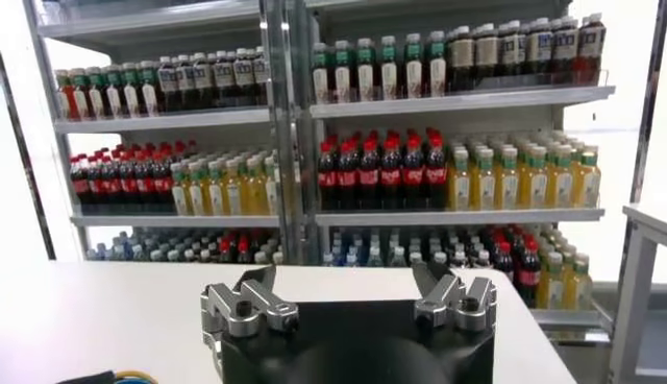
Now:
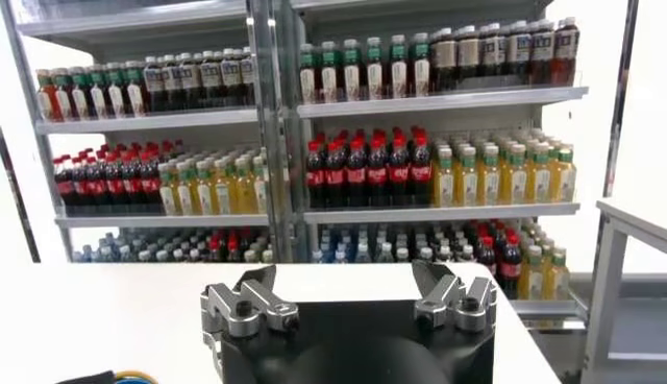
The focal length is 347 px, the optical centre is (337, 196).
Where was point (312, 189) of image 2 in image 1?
[323, 191]
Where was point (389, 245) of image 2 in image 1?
[402, 249]
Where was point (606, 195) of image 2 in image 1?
[633, 201]
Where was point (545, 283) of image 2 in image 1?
[566, 292]
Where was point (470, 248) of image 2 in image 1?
[486, 254]
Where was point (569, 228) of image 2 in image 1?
[593, 235]
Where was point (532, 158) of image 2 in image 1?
[553, 160]
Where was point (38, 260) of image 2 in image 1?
[53, 257]
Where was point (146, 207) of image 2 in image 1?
[158, 206]
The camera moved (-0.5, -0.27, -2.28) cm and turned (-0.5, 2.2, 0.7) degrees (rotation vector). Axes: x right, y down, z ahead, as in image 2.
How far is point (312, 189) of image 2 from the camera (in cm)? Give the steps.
Same point in image 1: (323, 191)
Lens distortion: small
Corrected for the turn = (323, 191) rotated by (0.5, -2.2, -0.7) degrees = (310, 188)
Disparity in x = 310 - 312 = -2 px, too small to triangulate
Estimated depth: about 118.3 cm
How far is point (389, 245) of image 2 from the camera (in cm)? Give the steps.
Same point in image 1: (402, 249)
Lens distortion: small
Corrected for the turn = (402, 249) rotated by (0.5, -2.2, -0.7) degrees = (389, 245)
Disparity in x = 389 - 389 = 0 px, too small to triangulate
Estimated depth: about 118.4 cm
